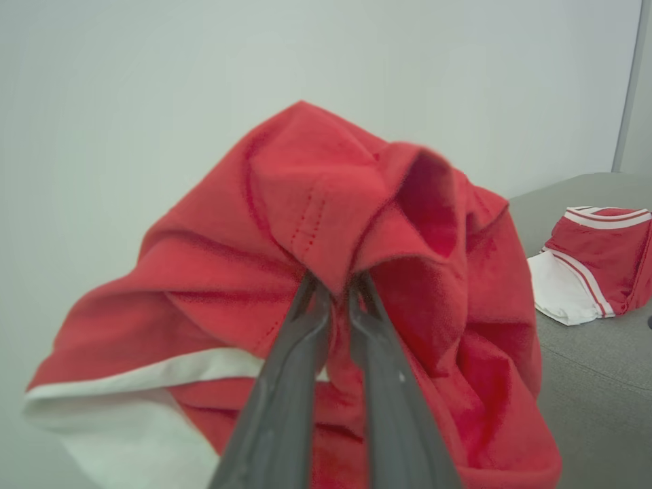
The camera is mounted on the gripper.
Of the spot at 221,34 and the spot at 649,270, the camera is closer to the spot at 649,270.
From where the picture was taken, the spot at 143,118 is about 46 cm away.
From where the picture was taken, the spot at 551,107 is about 100 cm away.
